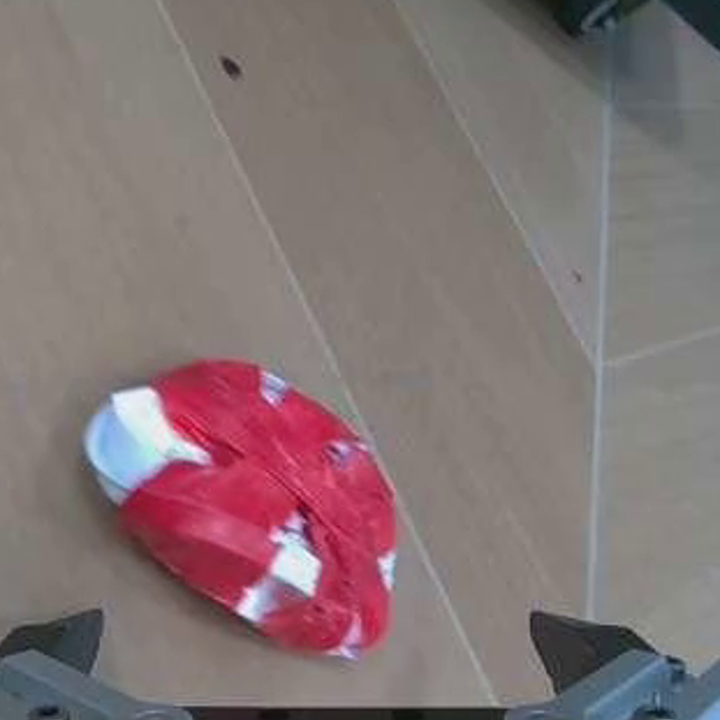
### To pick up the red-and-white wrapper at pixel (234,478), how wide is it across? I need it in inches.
~2.4 in

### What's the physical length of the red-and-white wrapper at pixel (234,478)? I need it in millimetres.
~91 mm

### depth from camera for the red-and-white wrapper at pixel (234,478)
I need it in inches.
~8.9 in

